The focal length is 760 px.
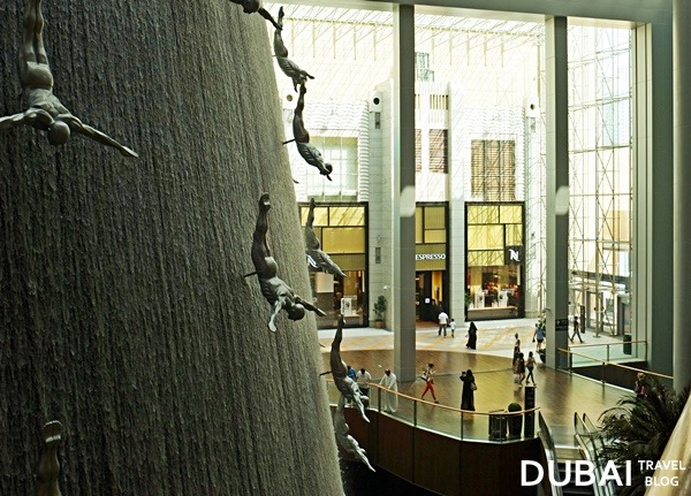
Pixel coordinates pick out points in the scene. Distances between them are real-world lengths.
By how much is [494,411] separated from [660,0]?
43.8 feet

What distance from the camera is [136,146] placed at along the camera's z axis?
3.49m

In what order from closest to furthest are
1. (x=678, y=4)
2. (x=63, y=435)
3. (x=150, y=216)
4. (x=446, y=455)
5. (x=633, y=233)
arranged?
(x=63, y=435) → (x=150, y=216) → (x=446, y=455) → (x=678, y=4) → (x=633, y=233)

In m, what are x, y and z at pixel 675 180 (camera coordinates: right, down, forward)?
(7.34, -1.51, 16.95)

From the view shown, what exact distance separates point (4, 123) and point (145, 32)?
59.5 inches

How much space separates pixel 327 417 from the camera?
5332 millimetres

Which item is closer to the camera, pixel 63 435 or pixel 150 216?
pixel 63 435

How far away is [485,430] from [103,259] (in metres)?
10.5

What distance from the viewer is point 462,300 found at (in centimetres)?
2867

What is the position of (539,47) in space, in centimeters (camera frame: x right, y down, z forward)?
(803, -830, 3153)

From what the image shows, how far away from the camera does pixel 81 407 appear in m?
2.93

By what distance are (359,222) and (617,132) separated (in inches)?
367

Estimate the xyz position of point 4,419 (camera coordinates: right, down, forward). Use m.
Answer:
(-1.21, 0.61, 2.69)

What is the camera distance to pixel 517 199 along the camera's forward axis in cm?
3075

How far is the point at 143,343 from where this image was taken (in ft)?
10.6

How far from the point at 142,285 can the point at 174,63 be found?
1206 millimetres

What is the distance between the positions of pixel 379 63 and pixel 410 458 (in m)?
17.7

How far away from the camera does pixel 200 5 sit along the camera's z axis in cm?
419

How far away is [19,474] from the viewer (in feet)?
8.69

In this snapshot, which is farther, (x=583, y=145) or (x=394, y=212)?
(x=583, y=145)

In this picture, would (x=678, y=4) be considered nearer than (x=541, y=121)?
Yes

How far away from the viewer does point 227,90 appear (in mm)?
4242

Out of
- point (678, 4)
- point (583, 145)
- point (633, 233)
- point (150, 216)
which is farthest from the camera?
point (583, 145)
